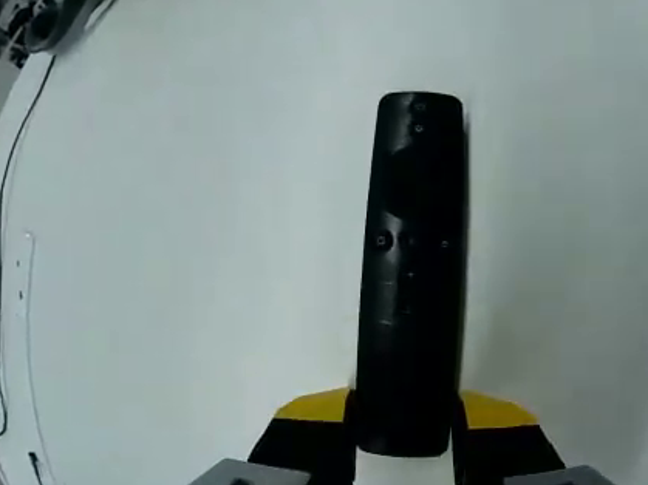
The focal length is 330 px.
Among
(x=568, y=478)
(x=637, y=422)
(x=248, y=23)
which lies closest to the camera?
(x=568, y=478)

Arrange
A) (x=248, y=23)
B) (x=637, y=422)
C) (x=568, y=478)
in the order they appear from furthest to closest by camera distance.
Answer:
(x=248, y=23) > (x=637, y=422) > (x=568, y=478)

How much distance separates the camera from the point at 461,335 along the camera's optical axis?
0.120 metres

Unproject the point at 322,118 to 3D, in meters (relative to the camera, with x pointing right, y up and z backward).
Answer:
(-0.003, 0.060, -0.152)

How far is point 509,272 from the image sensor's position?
118mm

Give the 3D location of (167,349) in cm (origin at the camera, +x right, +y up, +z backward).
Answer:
(-8.9, -5.7, -15.8)

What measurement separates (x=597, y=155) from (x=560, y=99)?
0.115ft

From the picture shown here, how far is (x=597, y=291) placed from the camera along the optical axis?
10.4cm

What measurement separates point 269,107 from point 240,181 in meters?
0.042

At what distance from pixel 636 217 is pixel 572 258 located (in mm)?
45

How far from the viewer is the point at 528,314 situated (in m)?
0.113

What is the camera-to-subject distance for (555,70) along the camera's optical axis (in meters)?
0.123

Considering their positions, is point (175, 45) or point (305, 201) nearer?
point (305, 201)

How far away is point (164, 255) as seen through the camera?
167 millimetres

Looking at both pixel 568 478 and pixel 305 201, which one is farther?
pixel 305 201

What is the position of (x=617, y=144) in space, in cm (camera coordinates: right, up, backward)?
(14.3, 5.0, -10.8)

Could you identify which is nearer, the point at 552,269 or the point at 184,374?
the point at 552,269

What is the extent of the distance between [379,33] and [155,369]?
0.225 meters

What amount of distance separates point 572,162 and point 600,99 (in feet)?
0.161

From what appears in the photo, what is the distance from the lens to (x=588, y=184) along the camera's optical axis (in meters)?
0.111

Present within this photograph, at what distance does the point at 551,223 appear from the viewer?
0.115m

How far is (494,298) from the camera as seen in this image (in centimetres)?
11.8

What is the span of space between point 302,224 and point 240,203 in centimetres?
3.5
